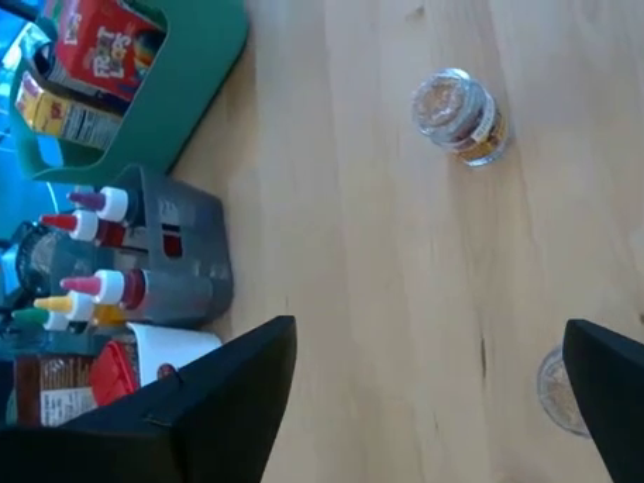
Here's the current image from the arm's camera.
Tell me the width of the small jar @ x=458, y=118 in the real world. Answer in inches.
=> about 1.5 inches
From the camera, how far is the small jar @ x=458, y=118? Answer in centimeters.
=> about 24.1 centimeters
